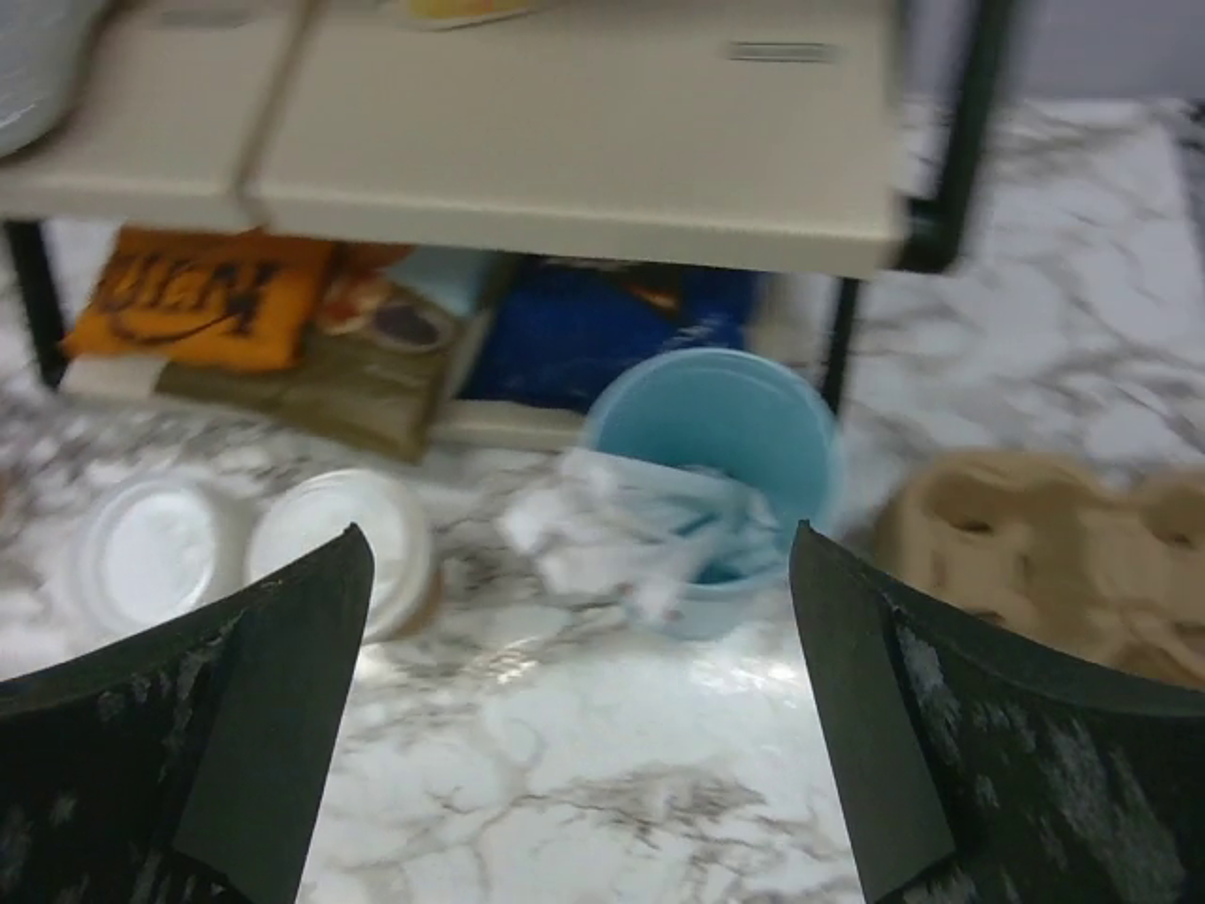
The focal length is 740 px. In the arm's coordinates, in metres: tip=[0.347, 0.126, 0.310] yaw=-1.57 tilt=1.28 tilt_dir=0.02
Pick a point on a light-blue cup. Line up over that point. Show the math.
Light-blue cup: at (722, 409)
Where the gripper would land: (631, 694)
Gap right in the image ~ 0.050 m
Gap up in the image ~ 0.118 m
Image right, in the arm's axes = (cos(yaw), sin(yaw)) = (cos(-1.57), sin(-1.57)) = (0.001, -1.000)
Image up, in the arm's axes = (-sin(yaw), cos(yaw)) = (1.000, 0.001)
Move = gap right * image right + gap up * image up = 0.050 * (0.001, -1.000) + 0.118 * (1.000, 0.001) = (0.118, -0.050) m
Goal = tip + move = (0.347, 0.126) + (0.118, -0.050) = (0.465, 0.076) m
Length of the move = sqrt(0.118**2 + (-0.050)**2) = 0.128 m
Lined up already (within 0.02 m)? 0.128 >= 0.02, so no
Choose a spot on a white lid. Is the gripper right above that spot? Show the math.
White lid: at (153, 560)
Where the gripper would land: (631, 694)
Gap right in the image ~ -0.268 m
Gap up in the image ~ 0.071 m
Image right, in the arm's axes = (cos(yaw), sin(yaw)) = (cos(-1.57), sin(-1.57)) = (0.001, -1.000)
Image up, in the arm's axes = (-sin(yaw), cos(yaw)) = (1.000, 0.001)
Move = gap right * image right + gap up * image up = -0.268 * (0.001, -1.000) + 0.071 * (1.000, 0.001) = (0.071, 0.268) m
Goal = tip + move = (0.347, 0.126) + (0.071, 0.268) = (0.418, 0.394) m
Length of the move = sqrt(0.071**2 + 0.268**2) = 0.277 m
Lined up (within 0.02 m)? 0.277 >= 0.02, so no
